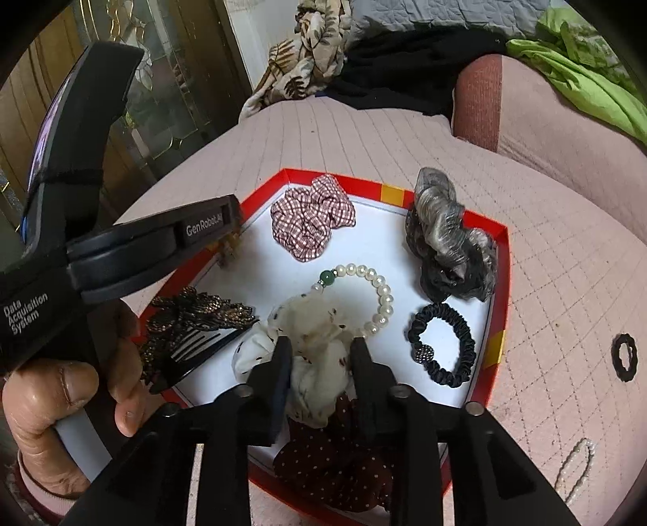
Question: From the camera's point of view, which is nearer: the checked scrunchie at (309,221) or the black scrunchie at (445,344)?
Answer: The black scrunchie.

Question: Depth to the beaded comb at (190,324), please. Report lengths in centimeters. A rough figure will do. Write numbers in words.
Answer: Fourteen centimetres.

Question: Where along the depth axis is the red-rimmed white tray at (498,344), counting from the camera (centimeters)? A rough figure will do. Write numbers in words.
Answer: Thirteen centimetres.

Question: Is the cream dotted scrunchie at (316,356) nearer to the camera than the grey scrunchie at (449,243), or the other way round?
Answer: The cream dotted scrunchie.

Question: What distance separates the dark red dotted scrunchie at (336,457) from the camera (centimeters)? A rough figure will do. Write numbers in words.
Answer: Eleven centimetres.

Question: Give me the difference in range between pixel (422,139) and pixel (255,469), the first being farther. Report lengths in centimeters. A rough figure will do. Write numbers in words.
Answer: Twenty-four centimetres.

